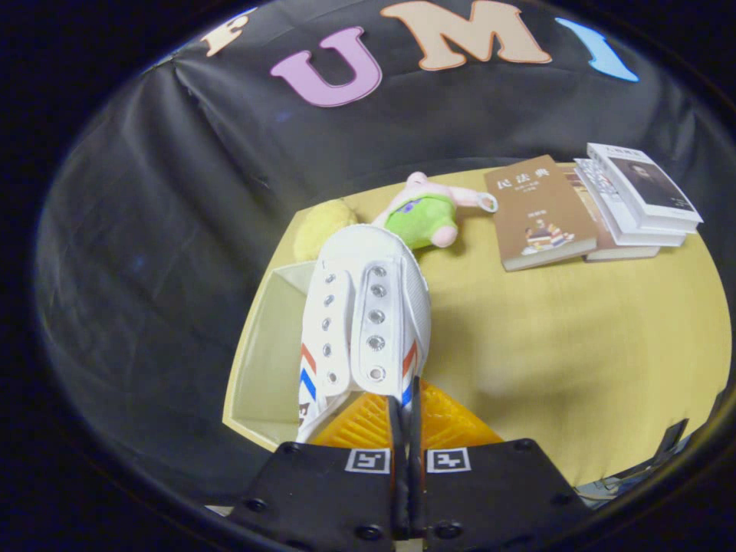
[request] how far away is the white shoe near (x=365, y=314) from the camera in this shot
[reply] 13.7 cm
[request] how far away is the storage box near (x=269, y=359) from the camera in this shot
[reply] 34.8 cm
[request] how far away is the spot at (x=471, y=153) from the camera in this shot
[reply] 62.8 cm
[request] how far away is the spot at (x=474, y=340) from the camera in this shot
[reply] 35.1 cm
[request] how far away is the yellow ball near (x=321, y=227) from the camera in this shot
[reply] 54.1 cm
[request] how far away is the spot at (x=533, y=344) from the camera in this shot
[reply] 29.9 cm
